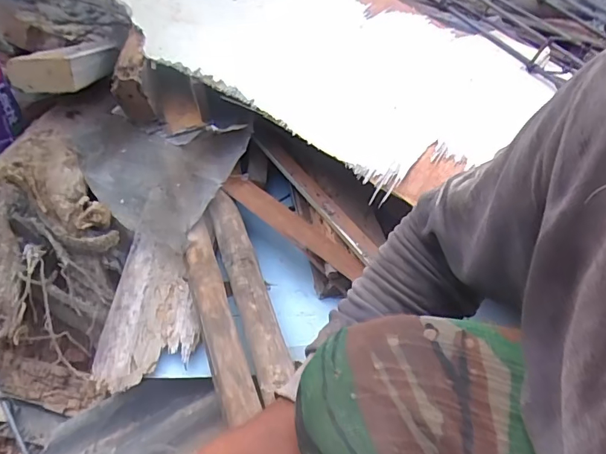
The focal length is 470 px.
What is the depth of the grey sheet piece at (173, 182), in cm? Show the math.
Edge pixels: (73, 136), (250, 136)
Actual size ≈ 32.6 cm
Size in the image = 250 - 73 = 177 px
Distance = focal length · actual size / size in the image = 470 · 32.6 / 177 = 86.6 cm
